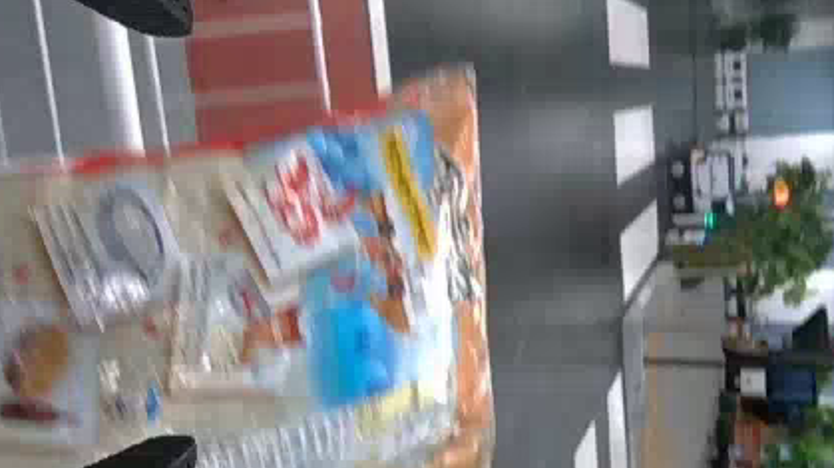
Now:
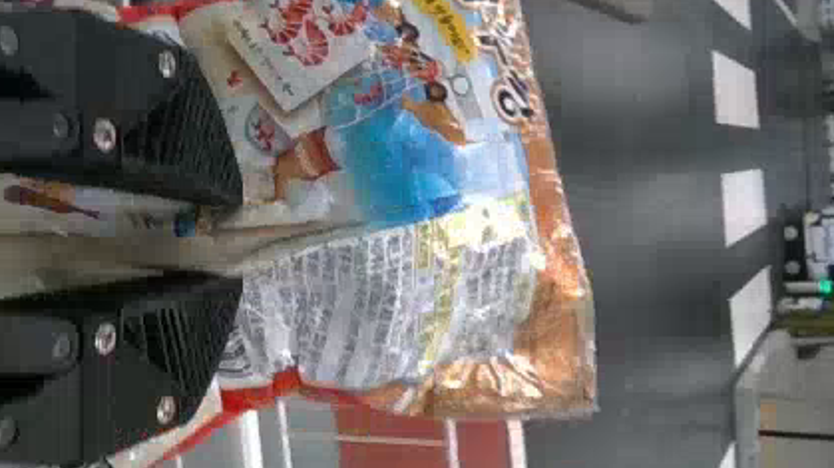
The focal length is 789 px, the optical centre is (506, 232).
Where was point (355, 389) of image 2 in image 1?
moved
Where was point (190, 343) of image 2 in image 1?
moved
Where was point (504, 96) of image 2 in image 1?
moved
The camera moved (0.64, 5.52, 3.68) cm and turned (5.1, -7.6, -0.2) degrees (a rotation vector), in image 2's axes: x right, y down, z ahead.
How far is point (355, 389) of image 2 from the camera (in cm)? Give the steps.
Match in image 1: it moved, so can't triangulate
Depth by eye ≈ 19.9 cm
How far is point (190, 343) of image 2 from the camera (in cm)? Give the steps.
Match in image 1: it moved, so can't triangulate
Depth by eye ≈ 15.1 cm
